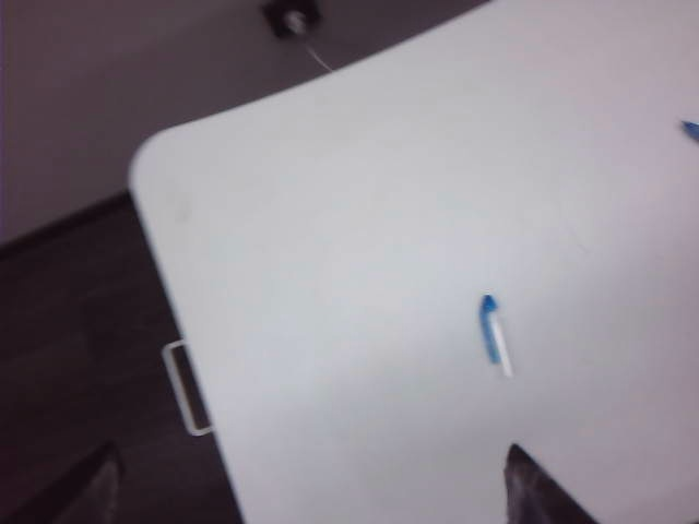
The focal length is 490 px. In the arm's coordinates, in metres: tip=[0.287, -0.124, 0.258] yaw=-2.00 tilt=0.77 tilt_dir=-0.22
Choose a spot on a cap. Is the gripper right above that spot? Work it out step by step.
Cap: at (494, 334)
Going straight down, the gripper lands at: (419, 408)
Error right in the picture ~ 0.058 m
Error up in the picture ~ 0.058 m
Picture right, in the arm's axes = (cos(yaw), sin(yaw)) = (cos(-2.00), sin(-2.00)) = (-0.416, -0.909)
Picture up, in the arm's axes = (-sin(yaw), cos(yaw)) = (0.909, -0.416)
Move = error right * picture right + error up * picture up = 0.058 * (-0.416, -0.909) + 0.058 * (0.909, -0.416) = (0.029, -0.077) m
Goal = tip + move = (0.287, -0.124) + (0.029, -0.077) = (0.316, -0.201) m
Length of the move = sqrt(0.029**2 + (-0.077)**2) = 0.082 m
Lined up (within 0.02 m)? 0.082 >= 0.02, so no
